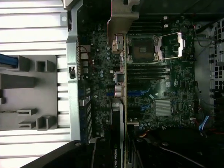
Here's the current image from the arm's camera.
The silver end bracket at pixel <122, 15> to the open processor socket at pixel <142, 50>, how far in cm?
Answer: around 28.4 cm
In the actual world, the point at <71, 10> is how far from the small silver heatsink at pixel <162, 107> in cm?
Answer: around 31.7 cm
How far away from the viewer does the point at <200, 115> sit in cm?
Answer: around 40.5 cm
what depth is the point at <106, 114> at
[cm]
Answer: around 39.4 cm
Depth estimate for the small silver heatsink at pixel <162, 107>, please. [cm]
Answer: around 39.6 cm
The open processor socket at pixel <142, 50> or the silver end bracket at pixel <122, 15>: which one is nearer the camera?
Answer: the silver end bracket
